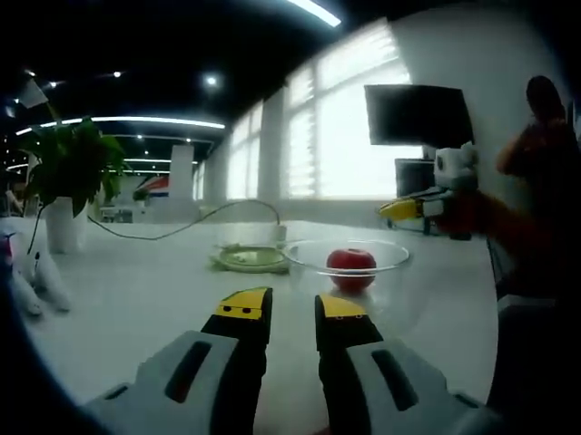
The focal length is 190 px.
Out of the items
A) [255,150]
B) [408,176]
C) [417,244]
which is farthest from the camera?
[255,150]

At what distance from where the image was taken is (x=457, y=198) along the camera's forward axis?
0.704 ft

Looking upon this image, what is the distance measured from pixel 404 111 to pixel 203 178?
6.371 metres

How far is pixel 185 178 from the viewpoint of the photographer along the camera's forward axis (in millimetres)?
4512

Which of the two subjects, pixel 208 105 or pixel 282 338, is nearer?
pixel 282 338

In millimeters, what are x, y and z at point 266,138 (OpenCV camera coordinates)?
(-482, -1121, 2826)

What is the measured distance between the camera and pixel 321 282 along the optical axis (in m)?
0.180

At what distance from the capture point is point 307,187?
2.047 meters

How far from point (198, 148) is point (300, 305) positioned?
609.1 centimetres

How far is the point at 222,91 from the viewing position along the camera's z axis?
9.594 ft

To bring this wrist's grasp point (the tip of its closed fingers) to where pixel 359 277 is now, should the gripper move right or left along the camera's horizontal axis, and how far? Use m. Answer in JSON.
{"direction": "right", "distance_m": 0.061}

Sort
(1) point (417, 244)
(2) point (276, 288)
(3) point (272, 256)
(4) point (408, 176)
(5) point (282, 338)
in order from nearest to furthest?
(5) point (282, 338) → (2) point (276, 288) → (3) point (272, 256) → (1) point (417, 244) → (4) point (408, 176)

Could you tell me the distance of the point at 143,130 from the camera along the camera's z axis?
10.522ft

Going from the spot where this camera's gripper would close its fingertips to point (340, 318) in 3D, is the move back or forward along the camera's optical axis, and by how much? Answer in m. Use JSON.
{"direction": "back", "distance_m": 0.043}

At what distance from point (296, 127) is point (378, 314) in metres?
2.349

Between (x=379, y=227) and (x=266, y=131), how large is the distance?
2475mm

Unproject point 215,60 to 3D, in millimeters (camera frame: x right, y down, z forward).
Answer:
(-1245, -2284, 2056)

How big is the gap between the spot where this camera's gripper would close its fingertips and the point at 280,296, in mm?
126

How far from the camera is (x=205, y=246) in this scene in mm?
476

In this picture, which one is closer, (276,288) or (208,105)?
(276,288)

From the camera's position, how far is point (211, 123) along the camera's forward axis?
3733 mm

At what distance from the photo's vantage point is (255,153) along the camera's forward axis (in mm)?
3085

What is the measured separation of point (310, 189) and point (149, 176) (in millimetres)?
5175

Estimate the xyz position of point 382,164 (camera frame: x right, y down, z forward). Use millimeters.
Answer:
(651, -349, 1338)

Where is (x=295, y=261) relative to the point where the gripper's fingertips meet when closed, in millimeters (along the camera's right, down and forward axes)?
(1, 3, 71)

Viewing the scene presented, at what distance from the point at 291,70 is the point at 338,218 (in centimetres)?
232.3

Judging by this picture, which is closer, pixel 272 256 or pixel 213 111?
pixel 272 256
